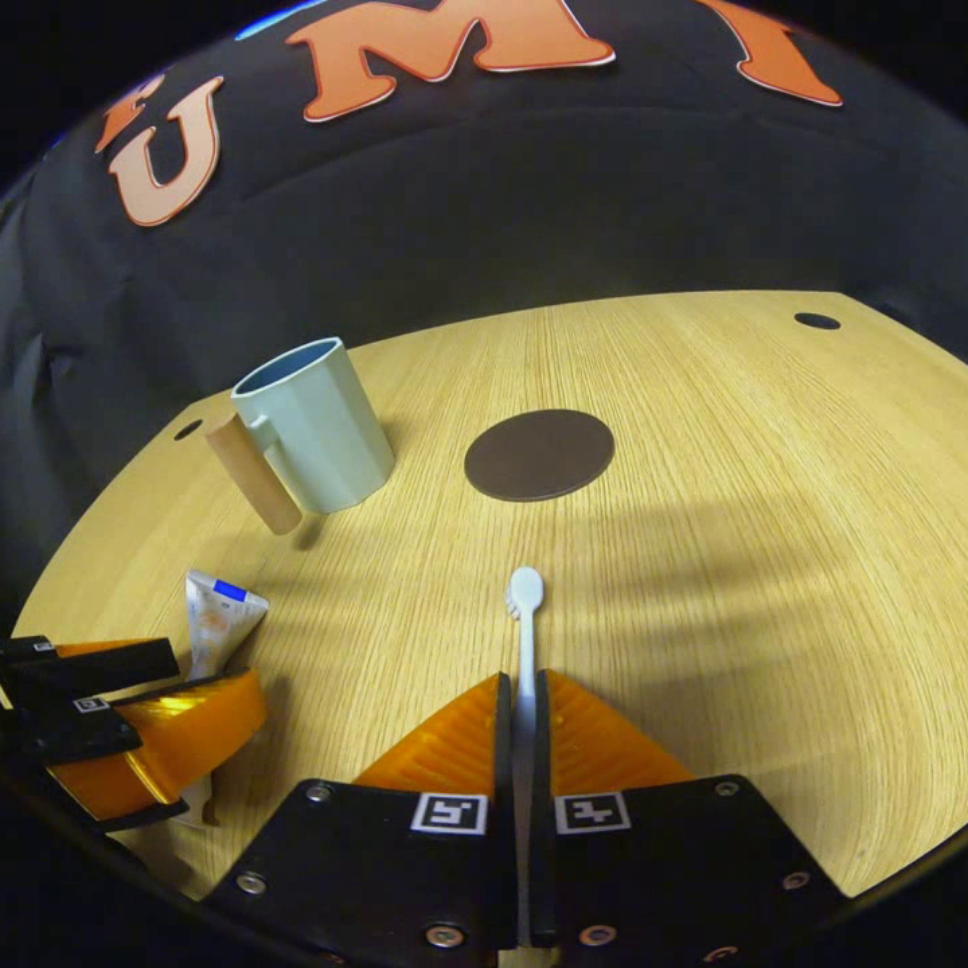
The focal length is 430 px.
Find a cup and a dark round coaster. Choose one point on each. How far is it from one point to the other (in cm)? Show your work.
Cup: pixel (305, 455), depth ≈ 20.5 cm
Dark round coaster: pixel (539, 455), depth ≈ 23.1 cm
Offset in the image plane ≈ 12.2 cm
Depth offset = 23.1 - 20.5 = 2.6 cm
Distance = sqrt(offset in the image plane^2 + depth offset^2) = sqrt(12.2^2 + 2.6^2) = 12.5 cm
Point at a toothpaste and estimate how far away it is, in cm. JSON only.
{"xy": [227, 609], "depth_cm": 15.6}
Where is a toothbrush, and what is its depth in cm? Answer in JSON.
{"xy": [527, 582], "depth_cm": 16.2}
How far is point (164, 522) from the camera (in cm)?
29.3
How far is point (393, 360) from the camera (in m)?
0.43
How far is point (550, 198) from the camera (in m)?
0.36
